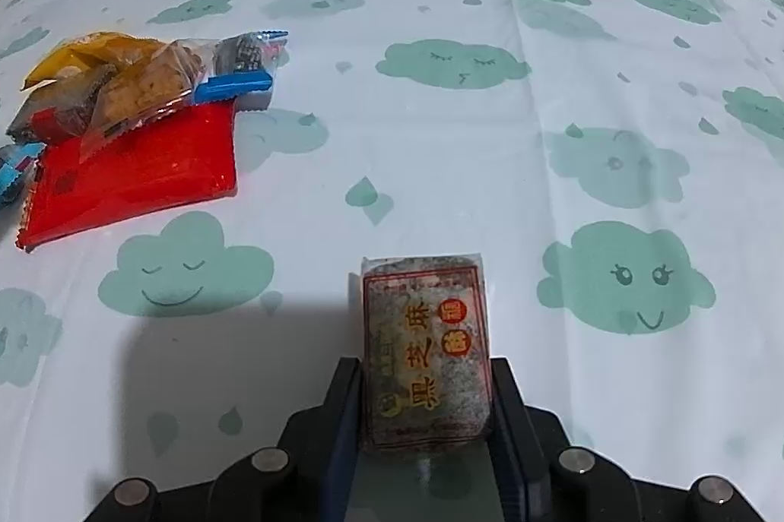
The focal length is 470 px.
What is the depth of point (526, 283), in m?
0.147
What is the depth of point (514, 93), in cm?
20.1
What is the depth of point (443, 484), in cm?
11.3
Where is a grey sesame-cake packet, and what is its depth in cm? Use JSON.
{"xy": [427, 396], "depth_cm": 10.4}
